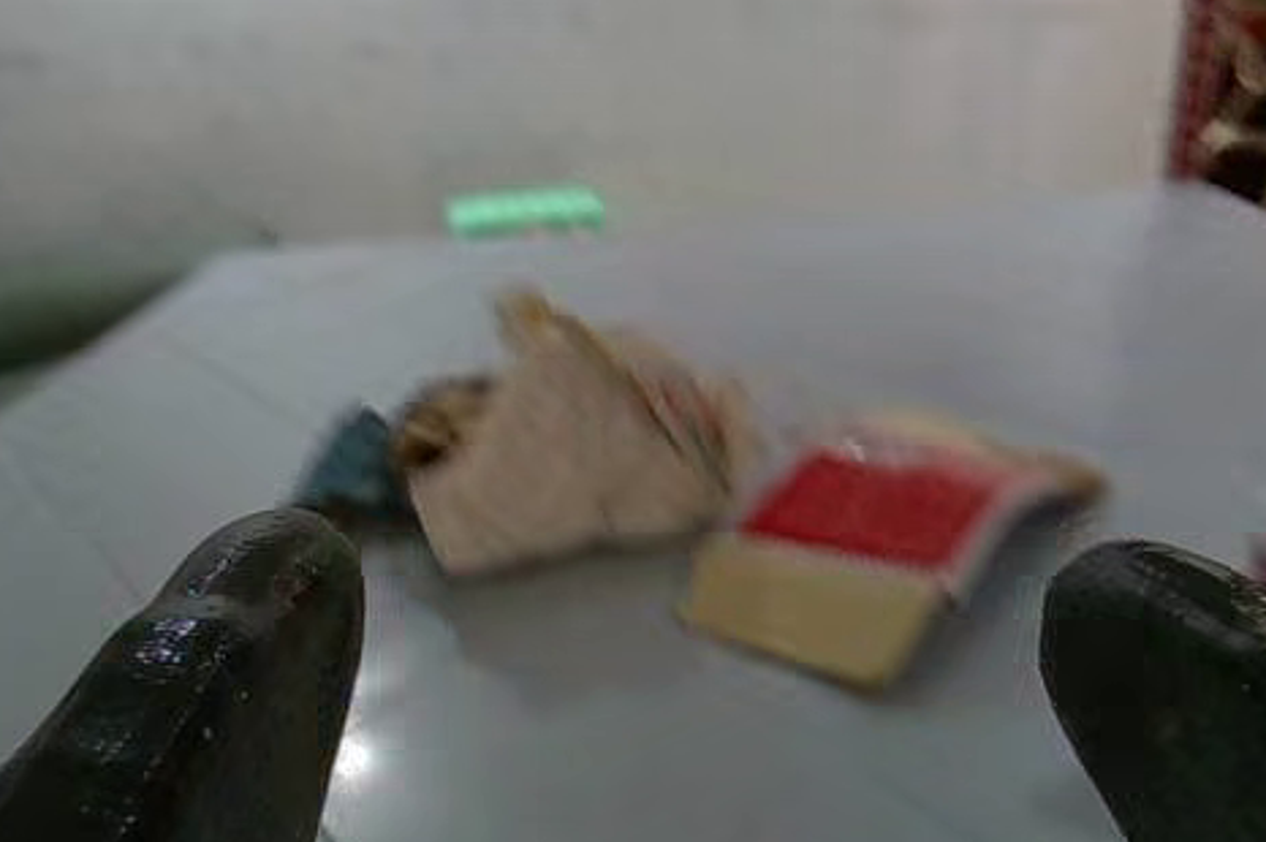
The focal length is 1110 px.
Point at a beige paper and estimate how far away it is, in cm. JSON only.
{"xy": [571, 419], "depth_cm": 36.1}
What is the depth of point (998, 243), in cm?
83.7
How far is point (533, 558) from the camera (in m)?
0.383
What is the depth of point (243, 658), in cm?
7.4
